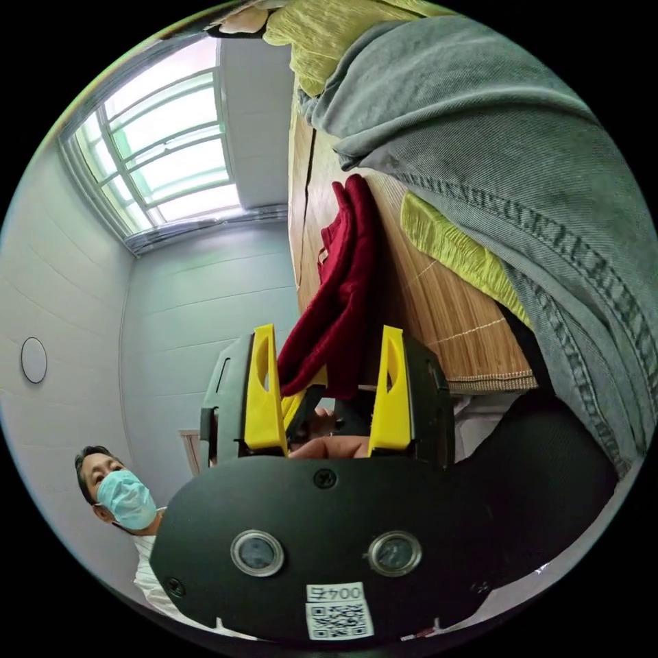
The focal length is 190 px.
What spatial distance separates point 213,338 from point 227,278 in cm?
80.7

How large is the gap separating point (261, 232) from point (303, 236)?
2045 mm

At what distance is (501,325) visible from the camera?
101 mm

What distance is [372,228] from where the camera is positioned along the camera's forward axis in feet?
0.784

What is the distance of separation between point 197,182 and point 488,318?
3.003 meters

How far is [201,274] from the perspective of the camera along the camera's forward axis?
2.137 meters

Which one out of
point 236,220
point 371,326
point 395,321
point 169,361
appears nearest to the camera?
point 395,321

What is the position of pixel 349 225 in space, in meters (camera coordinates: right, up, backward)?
(0.028, 0.151, -0.244)

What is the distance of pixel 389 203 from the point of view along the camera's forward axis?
0.687ft

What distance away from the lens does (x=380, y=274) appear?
275 millimetres

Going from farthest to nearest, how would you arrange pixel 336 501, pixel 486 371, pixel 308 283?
pixel 308 283 > pixel 486 371 > pixel 336 501

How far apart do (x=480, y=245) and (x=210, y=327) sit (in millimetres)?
2452

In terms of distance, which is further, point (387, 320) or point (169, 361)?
point (169, 361)

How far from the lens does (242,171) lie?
165.8 cm

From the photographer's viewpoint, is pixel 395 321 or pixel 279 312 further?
pixel 279 312

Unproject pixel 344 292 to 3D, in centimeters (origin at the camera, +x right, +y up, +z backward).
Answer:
(1.8, 5.0, -23.3)

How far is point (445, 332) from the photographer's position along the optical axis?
0.161 m

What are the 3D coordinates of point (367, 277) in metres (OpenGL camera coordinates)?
(0.048, 0.071, -0.235)

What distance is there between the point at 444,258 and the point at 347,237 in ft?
0.461

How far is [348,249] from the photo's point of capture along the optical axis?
0.241 meters

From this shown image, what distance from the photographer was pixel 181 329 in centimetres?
190.4

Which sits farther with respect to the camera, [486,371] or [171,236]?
[171,236]
